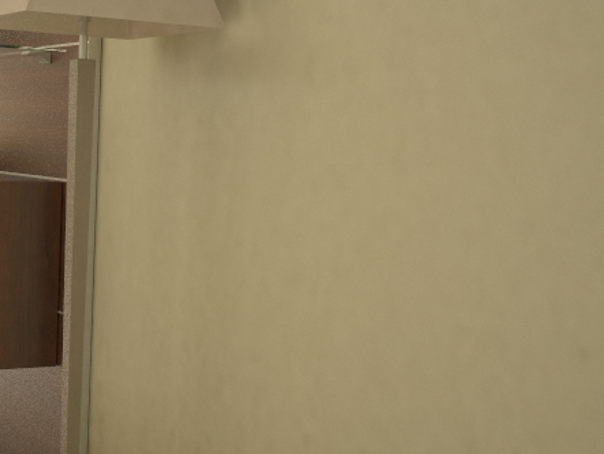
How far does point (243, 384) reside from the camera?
287 cm

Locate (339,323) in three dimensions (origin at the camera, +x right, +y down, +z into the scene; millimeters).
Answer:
(77, 202, 2563)

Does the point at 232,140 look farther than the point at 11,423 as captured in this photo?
No

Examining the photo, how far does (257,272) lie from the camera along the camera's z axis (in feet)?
9.25

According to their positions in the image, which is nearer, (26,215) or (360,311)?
(360,311)

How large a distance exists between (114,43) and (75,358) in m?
0.99

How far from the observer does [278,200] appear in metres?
2.75

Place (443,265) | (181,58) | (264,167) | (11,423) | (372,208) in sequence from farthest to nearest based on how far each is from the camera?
(11,423) > (181,58) > (264,167) > (372,208) > (443,265)

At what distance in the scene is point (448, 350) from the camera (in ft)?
7.51

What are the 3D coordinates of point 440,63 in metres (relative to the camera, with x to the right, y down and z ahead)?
(0.26, -0.30, 2.31)

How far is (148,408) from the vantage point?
129 inches

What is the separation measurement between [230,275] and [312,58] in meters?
0.59

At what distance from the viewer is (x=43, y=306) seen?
3.63m

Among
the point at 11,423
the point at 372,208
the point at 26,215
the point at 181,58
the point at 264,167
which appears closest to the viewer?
the point at 372,208

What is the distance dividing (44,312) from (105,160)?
524 millimetres

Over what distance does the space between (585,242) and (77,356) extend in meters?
1.37

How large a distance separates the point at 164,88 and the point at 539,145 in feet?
4.39

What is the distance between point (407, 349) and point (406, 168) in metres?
0.35

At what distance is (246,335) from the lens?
2859mm

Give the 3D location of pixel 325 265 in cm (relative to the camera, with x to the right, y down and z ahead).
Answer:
(5, 8, 260)

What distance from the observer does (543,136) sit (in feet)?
6.90

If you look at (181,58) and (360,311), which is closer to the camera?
(360,311)

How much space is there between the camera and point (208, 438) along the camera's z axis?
3.00m
